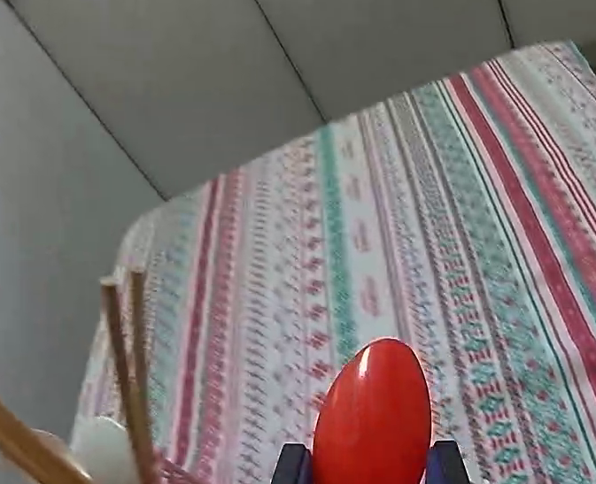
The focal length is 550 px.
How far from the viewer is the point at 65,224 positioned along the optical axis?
0.888m

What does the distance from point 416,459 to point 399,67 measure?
99.4 cm

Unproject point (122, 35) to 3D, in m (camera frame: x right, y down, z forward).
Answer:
(-0.341, -0.400, 0.959)

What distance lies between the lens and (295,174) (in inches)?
23.87

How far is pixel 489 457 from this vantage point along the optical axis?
0.286m

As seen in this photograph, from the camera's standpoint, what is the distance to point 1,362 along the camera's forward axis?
656 millimetres

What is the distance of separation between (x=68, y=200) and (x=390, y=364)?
0.909 metres

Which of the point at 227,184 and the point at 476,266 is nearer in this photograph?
the point at 476,266

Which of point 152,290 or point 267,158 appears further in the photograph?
point 267,158

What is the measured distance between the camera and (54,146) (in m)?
0.923

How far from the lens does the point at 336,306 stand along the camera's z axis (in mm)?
439

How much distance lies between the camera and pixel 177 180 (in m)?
1.193

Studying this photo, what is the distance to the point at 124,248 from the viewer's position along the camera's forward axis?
0.695 m

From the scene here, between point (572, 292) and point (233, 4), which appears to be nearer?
point (572, 292)

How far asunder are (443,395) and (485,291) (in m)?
0.092

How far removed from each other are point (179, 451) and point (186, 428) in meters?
0.021

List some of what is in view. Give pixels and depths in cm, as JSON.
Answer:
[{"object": "red spoon", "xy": [369, 433], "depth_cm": 11.4}, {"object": "striped patterned cloth", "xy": [546, 318], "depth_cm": 33.5}]

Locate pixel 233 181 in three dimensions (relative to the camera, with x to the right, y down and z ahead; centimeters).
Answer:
(-7.9, -7.4, 66.4)
